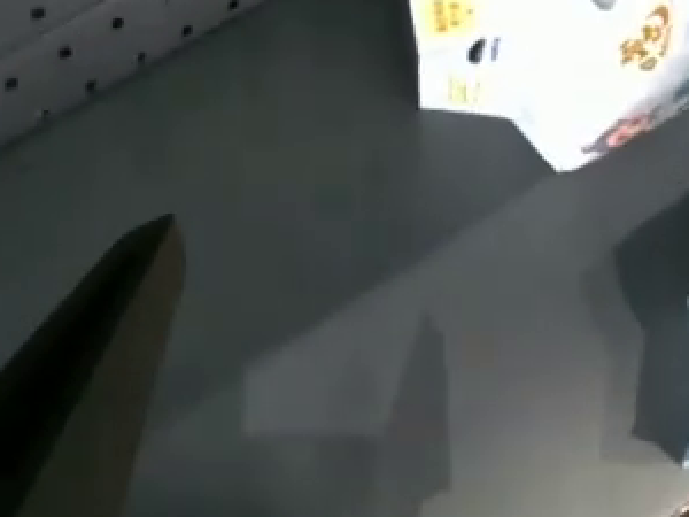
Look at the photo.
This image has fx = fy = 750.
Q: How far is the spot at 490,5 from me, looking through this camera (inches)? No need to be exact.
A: 10 in
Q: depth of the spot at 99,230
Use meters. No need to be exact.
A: 0.33 m
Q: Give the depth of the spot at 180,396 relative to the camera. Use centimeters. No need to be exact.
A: 30 cm
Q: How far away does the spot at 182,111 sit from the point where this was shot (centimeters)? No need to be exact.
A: 34 cm
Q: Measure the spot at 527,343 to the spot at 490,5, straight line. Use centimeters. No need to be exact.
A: 13 cm
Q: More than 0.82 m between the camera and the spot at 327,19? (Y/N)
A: N
